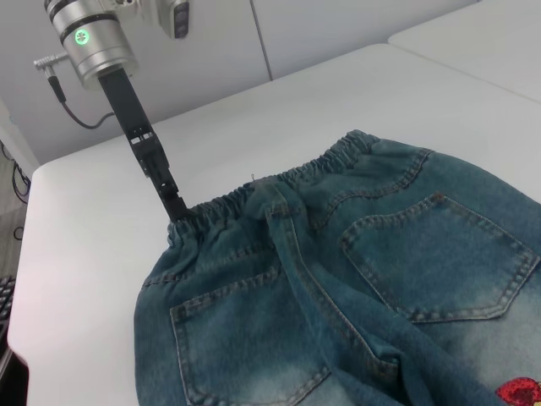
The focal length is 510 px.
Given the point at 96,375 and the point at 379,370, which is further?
the point at 96,375

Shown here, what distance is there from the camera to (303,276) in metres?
0.379

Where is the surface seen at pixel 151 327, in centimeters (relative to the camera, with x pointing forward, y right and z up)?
(40.5, -9.8, -9.7)

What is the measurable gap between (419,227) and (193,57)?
50.0 cm

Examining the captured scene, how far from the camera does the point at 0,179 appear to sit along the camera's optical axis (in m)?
2.862

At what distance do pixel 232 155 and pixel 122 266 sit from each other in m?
0.212

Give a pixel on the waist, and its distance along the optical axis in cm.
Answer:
[279,182], 50.8 cm

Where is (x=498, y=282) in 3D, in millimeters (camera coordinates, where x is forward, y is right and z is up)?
(360, 155, -54)

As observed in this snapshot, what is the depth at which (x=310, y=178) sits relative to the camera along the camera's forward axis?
0.506 metres

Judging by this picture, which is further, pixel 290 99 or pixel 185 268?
pixel 290 99

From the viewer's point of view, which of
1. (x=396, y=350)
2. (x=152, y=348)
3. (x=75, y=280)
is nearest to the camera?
(x=396, y=350)

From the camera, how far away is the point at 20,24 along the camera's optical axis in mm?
705

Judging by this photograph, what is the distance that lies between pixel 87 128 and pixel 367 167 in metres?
0.506

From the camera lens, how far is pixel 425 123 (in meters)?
0.586

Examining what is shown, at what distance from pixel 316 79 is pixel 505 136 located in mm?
345

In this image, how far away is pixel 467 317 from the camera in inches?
13.49

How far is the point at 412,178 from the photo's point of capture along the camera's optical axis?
1.532ft

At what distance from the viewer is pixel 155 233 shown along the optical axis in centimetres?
54.1
